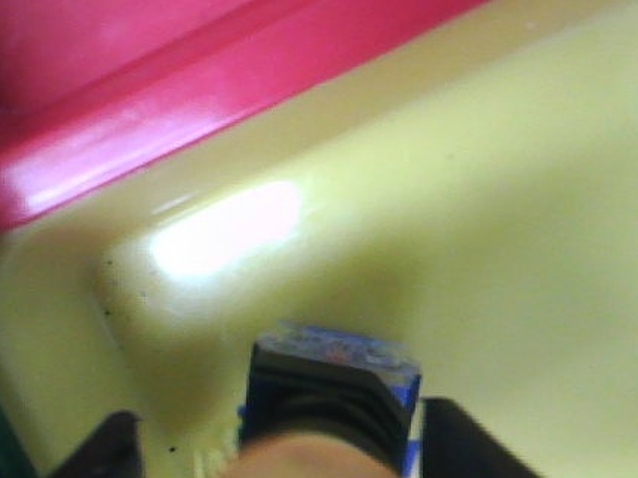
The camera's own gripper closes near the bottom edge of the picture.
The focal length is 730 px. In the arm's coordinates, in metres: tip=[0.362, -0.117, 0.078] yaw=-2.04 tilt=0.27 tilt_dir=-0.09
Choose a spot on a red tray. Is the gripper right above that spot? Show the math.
Red tray: pixel (9, 66)
Where the gripper would land: (292, 464)
Error right in the image ≈ -0.070 m
Error up in the image ≈ 0.073 m
Image right, in the arm's axes = (cos(yaw), sin(yaw)) = (cos(-2.04), sin(-2.04)) = (-0.452, -0.892)
Image up, in the arm's axes = (-sin(yaw), cos(yaw)) = (0.892, -0.452)
Move = error right × image right + error up × image up = -0.070 × (-0.452, -0.892) + 0.073 × (0.892, -0.452) = (0.097, 0.029) m
New position = tip + move = (0.362, -0.117) + (0.097, 0.029) = (0.459, -0.088) m
Length of the move = √(0.097² + 0.029²) = 0.101 m
Lined up (within 0.02 m)? 0.101 ≥ 0.02, so no
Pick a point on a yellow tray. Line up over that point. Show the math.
Yellow tray: pixel (514, 198)
Where the gripper would land: (292, 464)
Error right in the image ≈ 0.046 m
Error up in the image ≈ 0.040 m
Image right, in the arm's axes = (cos(yaw), sin(yaw)) = (cos(-2.04), sin(-2.04)) = (-0.452, -0.892)
Image up, in the arm's axes = (-sin(yaw), cos(yaw)) = (0.892, -0.452)
Move = error right × image right + error up × image up = 0.046 × (-0.452, -0.892) + 0.040 × (0.892, -0.452) = (0.015, -0.059) m
New position = tip + move = (0.362, -0.117) + (0.015, -0.059) = (0.377, -0.176) m
Length of the move = √(0.015² + (-0.059)²) = 0.061 m
Lined up before moving (within 0.02 m)? 0.061 ≥ 0.02, so no
